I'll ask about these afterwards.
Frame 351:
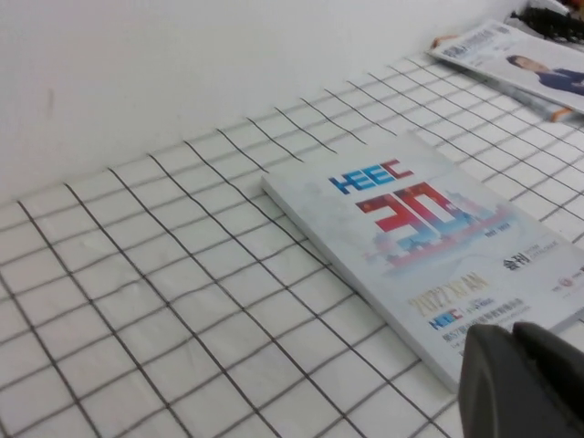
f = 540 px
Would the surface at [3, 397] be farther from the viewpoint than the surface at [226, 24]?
nope
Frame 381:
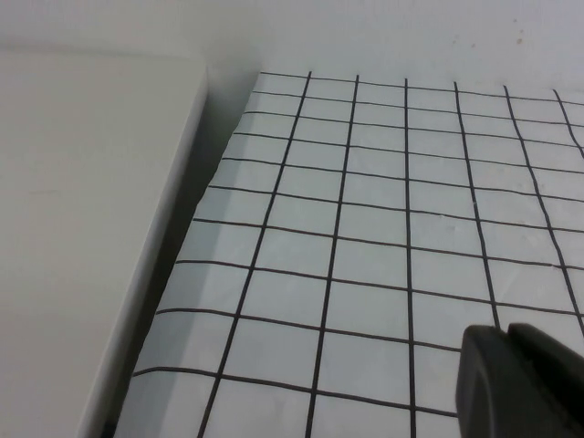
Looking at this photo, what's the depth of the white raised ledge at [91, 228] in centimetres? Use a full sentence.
The z-distance from the camera to the white raised ledge at [91, 228] is 36.5 cm.
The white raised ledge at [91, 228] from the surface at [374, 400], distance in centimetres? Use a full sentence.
The surface at [374, 400] lies at a distance from the white raised ledge at [91, 228] of about 21.5 cm.
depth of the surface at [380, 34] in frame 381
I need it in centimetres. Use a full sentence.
The depth of the surface at [380, 34] in frame 381 is 53.7 cm.
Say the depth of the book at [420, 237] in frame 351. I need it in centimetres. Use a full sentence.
The depth of the book at [420, 237] in frame 351 is 54.5 cm.
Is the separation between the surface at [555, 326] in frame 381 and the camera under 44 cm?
yep
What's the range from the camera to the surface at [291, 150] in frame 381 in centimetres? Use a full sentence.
The surface at [291, 150] in frame 381 appears at a camera distance of 44.7 cm.
